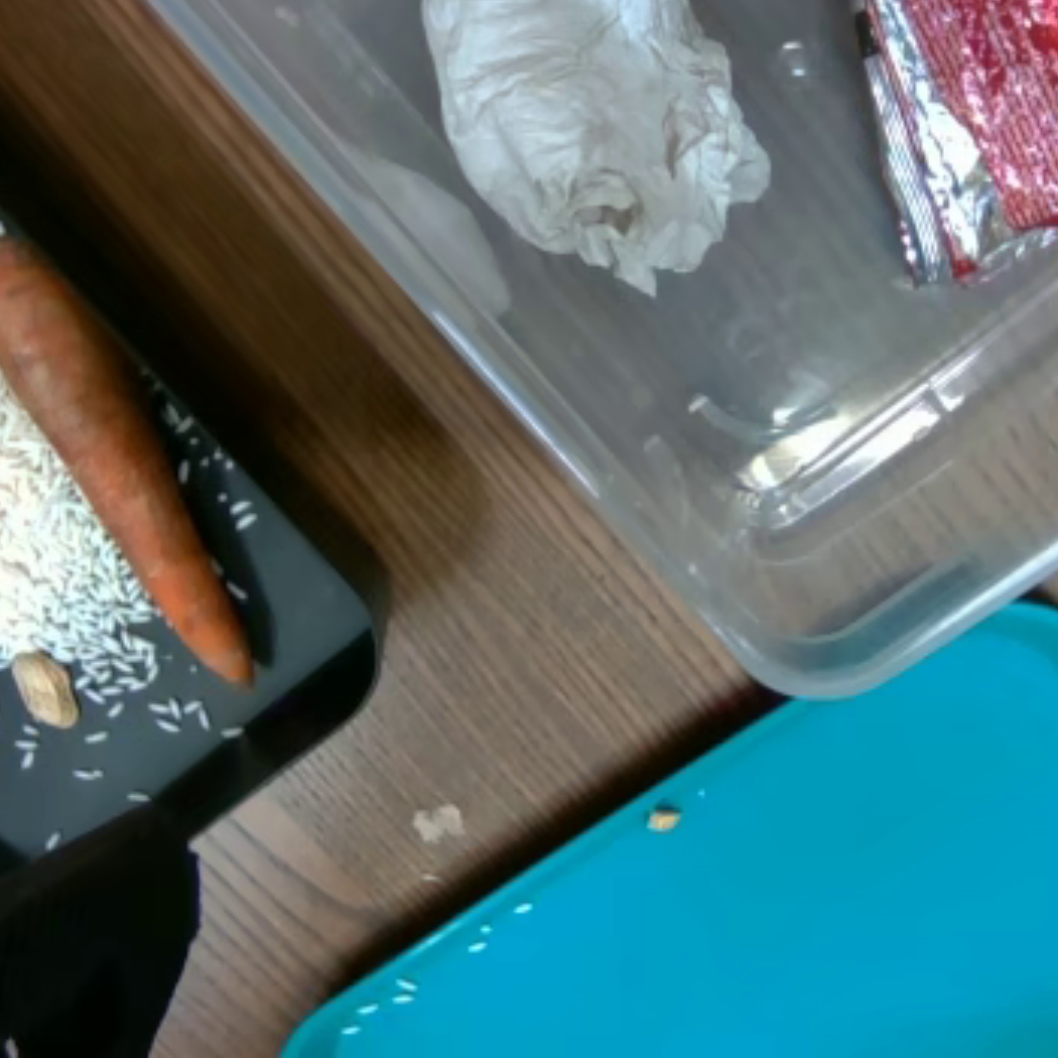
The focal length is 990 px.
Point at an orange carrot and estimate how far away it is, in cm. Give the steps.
Pixel: (61, 361)
Edge pixels: (81, 488), (157, 437)
Size in the image = sqrt((157 - 81)^2 + (488 - 437)^2) = 92 px
Physical size: about 2.2 cm
Depth = focal length * physical size / size in the image = 990 * 2.2 / 92 = 23.7 cm
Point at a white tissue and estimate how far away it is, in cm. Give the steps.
Pixel: (597, 134)
Edge pixels: (462, 163), (726, 59)
Size in the image = sqrt((726 - 462)^2 + (163 - 59)^2) = 284 px
Physical size: about 6.3 cm
Depth = focal length * physical size / size in the image = 990 * 6.3 / 284 = 22.0 cm
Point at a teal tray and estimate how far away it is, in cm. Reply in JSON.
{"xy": [875, 902], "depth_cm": 30.9}
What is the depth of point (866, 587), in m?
0.283
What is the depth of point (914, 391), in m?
0.266
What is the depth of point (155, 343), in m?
0.262
